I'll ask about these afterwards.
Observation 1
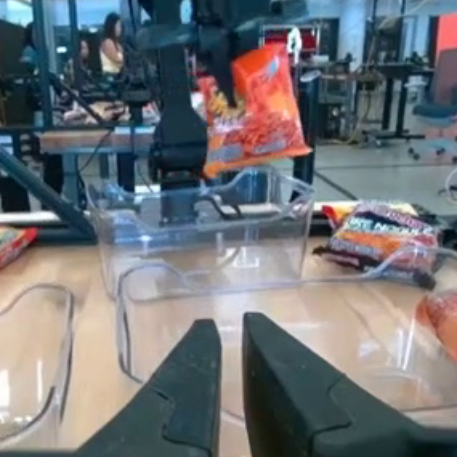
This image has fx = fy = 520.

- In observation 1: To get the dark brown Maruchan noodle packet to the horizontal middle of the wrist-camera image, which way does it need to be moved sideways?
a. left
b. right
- a
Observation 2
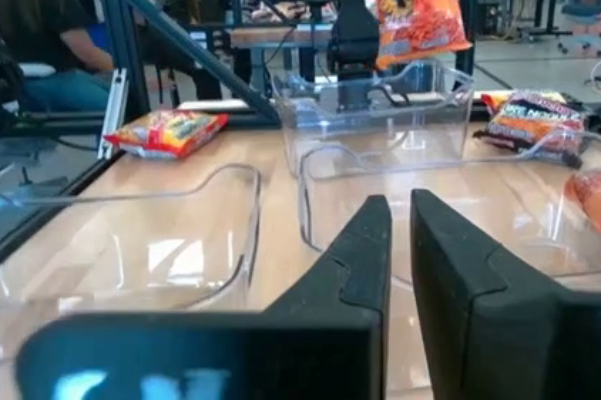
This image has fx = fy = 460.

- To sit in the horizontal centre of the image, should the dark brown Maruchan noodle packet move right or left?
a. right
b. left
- b
